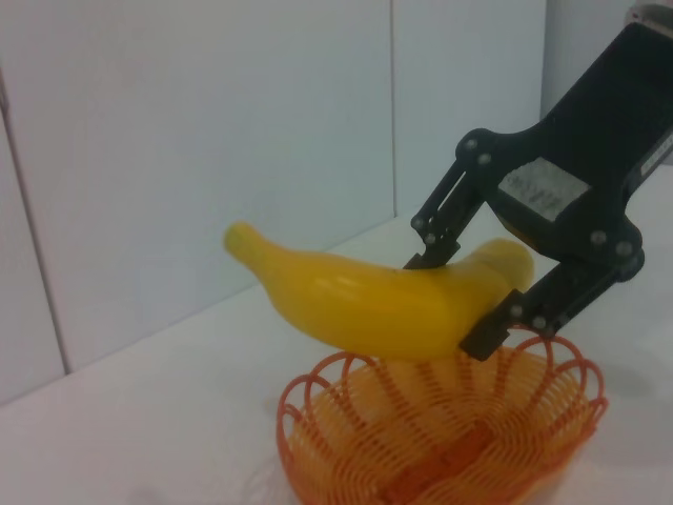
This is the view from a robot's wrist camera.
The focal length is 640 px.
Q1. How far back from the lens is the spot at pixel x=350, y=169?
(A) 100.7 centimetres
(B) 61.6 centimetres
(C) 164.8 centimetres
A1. (B)

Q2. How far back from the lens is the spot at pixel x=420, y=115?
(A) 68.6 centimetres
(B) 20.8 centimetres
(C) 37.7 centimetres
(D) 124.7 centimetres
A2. (A)

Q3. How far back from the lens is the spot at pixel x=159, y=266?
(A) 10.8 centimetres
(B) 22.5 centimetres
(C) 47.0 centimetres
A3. (C)

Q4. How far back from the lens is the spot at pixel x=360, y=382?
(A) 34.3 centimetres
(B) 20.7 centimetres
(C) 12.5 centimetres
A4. (A)

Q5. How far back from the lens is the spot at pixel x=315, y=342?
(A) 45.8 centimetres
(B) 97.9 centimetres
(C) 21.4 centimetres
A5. (A)

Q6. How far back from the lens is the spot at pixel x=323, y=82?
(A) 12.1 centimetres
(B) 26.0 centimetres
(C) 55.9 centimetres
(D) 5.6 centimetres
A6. (C)

